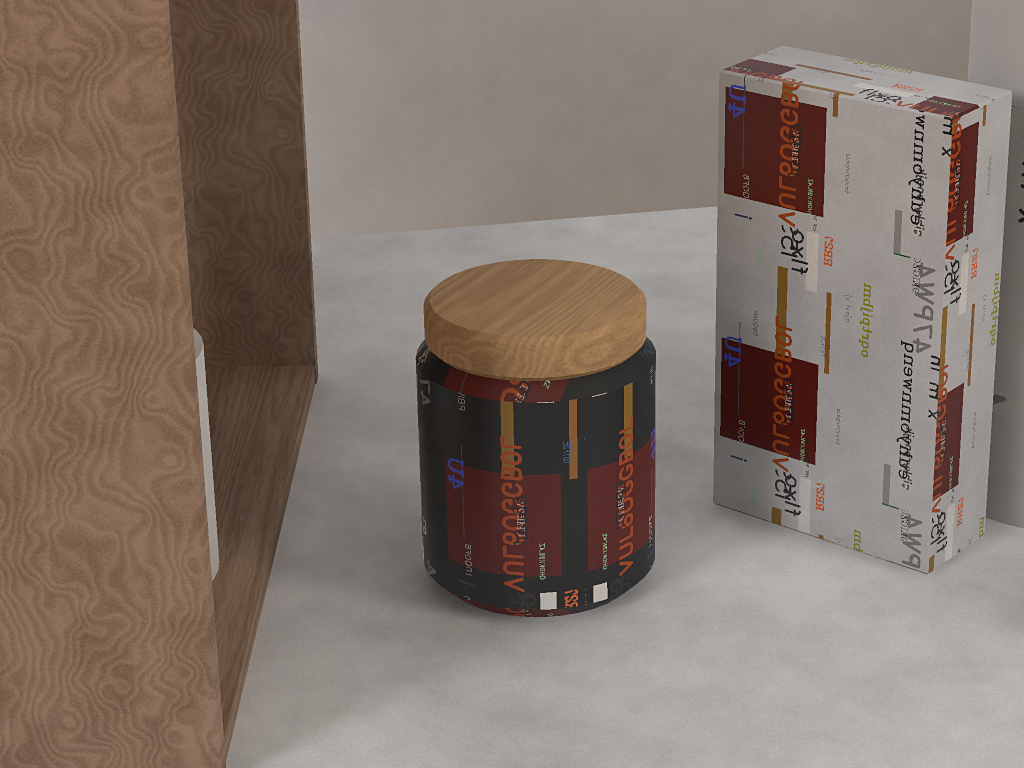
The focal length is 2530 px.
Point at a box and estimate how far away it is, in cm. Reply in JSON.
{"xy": [858, 301], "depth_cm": 82.6}
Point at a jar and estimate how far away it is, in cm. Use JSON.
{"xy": [537, 436], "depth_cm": 79.0}
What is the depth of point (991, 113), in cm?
79.9
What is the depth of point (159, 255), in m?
0.670
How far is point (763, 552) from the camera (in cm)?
86.2
